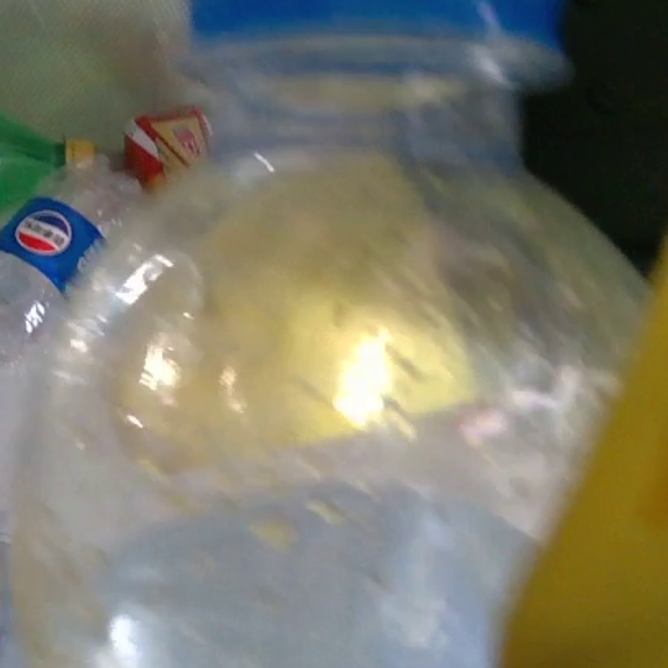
To sit at the horizontal centre of the frame, the small bottle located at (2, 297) should move right.
For it to be horizontally centred in the picture, the blue label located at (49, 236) would have to travel to the right.
